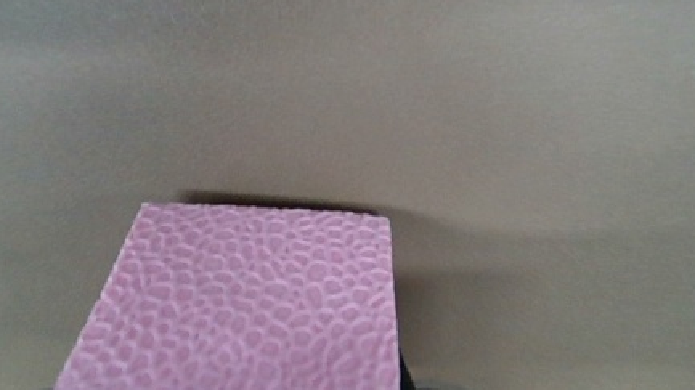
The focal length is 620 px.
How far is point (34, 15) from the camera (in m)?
0.148
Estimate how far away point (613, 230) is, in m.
0.146
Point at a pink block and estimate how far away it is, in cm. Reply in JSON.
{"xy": [239, 328], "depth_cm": 11.3}
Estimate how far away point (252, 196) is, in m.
0.157
